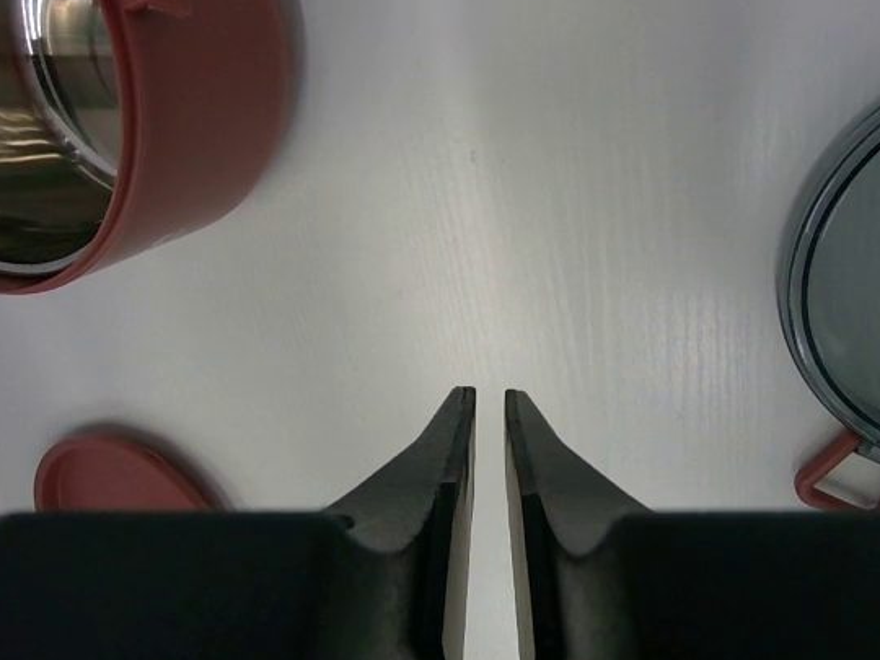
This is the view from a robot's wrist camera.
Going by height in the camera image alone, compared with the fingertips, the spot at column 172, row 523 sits lower.
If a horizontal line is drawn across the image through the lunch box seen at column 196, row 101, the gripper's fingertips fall below it.
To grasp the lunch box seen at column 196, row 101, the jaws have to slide left.
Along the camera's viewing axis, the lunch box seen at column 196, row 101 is 190 mm out.
